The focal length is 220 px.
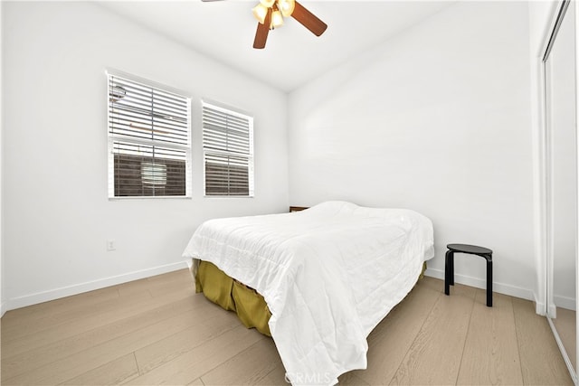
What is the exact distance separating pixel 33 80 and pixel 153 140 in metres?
0.98

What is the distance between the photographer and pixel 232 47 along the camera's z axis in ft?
9.33

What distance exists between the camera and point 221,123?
320cm

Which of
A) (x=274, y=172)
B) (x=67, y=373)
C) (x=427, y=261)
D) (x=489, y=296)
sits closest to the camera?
(x=67, y=373)

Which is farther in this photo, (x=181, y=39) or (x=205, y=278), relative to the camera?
(x=181, y=39)

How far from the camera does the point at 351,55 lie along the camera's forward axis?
307cm

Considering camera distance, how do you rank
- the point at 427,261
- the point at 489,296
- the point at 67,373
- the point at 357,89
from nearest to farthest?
1. the point at 67,373
2. the point at 489,296
3. the point at 427,261
4. the point at 357,89

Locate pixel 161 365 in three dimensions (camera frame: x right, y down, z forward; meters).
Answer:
(-0.68, 0.92, 1.17)

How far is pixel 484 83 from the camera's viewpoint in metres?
2.07

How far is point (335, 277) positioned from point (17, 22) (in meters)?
3.20

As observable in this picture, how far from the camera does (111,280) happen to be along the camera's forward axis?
223cm

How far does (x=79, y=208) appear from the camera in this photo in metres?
2.08

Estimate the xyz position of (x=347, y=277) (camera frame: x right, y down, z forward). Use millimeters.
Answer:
(315, 459, 1183)

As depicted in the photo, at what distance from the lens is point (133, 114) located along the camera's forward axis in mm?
2426

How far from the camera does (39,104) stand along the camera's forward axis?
191cm

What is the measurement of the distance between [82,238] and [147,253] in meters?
0.58

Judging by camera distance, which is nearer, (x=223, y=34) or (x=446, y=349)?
(x=446, y=349)

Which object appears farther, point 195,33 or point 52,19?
point 195,33

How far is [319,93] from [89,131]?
3.01 meters

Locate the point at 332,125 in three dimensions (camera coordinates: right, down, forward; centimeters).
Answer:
(65, -103, 334)

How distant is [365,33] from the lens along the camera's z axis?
8.73ft

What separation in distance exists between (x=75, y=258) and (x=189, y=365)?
1.74 meters

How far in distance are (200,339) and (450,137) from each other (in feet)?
9.21
